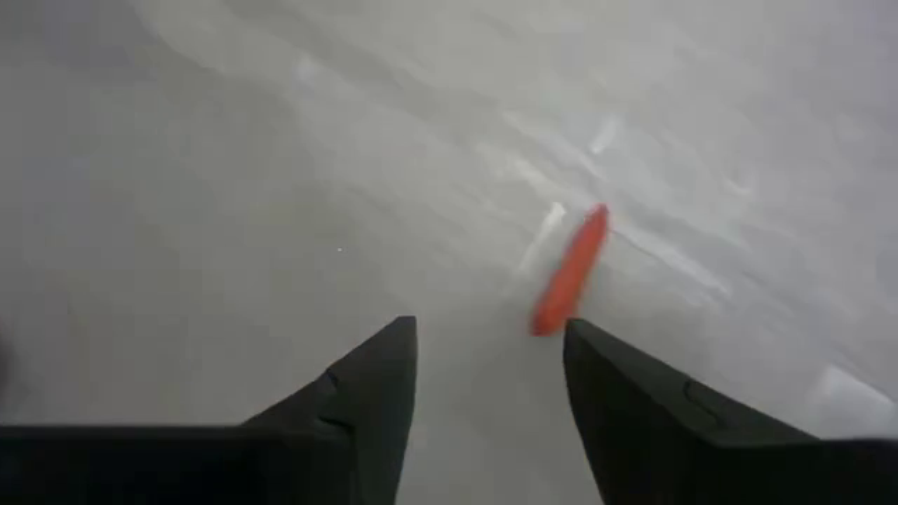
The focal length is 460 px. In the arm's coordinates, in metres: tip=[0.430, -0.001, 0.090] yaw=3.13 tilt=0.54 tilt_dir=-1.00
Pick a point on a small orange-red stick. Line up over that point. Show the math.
Small orange-red stick: at (571, 270)
Going straight down, the gripper lands at: (539, 315)
Error right in the image: about 0.014 m
Error up in the image: about 0.019 m
Image right, in the arm's axes = (cos(yaw), sin(yaw)) = (cos(3.13), sin(3.13)) = (-1.000, 0.012)
Image up, in the arm's axes = (-sin(yaw), cos(yaw)) = (-0.012, -1.000)
Move = error right * image right + error up * image up = 0.014 * (-1.000, 0.012) + 0.019 * (-0.012, -1.000) = (-0.014, -0.019) m
Target = tip + move = (0.430, -0.001) + (-0.014, -0.019) = (0.416, -0.020) m
Distance to move = sqrt((-0.014)^2 + (-0.019)^2) = 0.024 m
Lined up before moving (within 0.02 m)? 0.024 >= 0.02, so no
